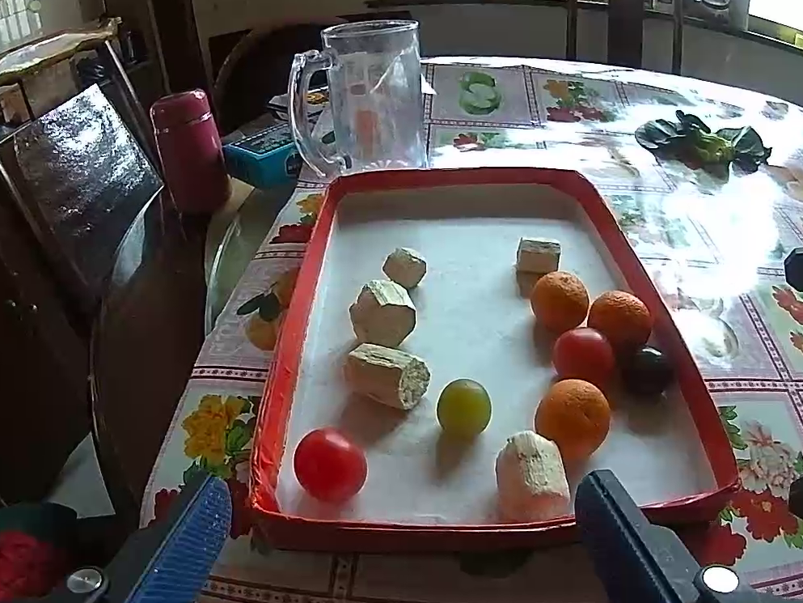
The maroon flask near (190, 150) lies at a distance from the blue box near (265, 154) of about 9 cm.
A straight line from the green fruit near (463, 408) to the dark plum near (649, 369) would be 10 cm long.
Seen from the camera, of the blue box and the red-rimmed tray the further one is the blue box.
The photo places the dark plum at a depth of 23 cm.
